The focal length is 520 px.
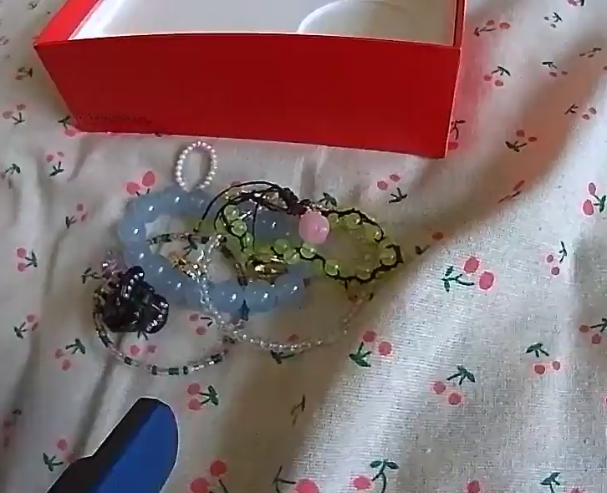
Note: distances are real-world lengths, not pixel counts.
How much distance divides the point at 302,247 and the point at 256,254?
0.058ft

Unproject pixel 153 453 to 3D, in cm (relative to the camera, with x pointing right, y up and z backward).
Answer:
(-3.2, -4.2, -9.8)

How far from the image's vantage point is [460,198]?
189 mm

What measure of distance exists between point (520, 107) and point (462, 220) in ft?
0.217

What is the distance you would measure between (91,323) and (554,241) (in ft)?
0.582

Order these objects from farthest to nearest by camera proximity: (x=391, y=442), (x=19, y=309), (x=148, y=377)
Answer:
(x=19, y=309)
(x=148, y=377)
(x=391, y=442)

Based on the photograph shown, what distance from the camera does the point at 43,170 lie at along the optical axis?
22.2cm

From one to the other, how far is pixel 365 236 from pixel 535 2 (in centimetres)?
17.0

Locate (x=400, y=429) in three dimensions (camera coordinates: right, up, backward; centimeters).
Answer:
(2.9, -5.7, -15.1)

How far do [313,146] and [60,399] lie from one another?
0.143 meters

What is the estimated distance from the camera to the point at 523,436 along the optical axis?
14.1 cm

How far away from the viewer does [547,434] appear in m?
0.141

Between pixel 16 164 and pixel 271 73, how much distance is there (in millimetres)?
137

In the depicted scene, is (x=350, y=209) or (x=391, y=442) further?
(x=350, y=209)

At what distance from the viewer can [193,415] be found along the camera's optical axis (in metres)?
0.166

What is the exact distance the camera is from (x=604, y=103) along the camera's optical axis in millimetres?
183

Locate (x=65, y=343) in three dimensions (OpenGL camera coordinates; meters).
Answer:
(-0.095, -0.037, -0.186)

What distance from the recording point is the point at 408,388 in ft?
0.508

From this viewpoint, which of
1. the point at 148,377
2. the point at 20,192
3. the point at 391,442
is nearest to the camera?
the point at 391,442

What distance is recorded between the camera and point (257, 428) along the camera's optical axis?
6.35 inches

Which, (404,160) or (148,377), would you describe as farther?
(404,160)

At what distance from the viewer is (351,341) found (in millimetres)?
156
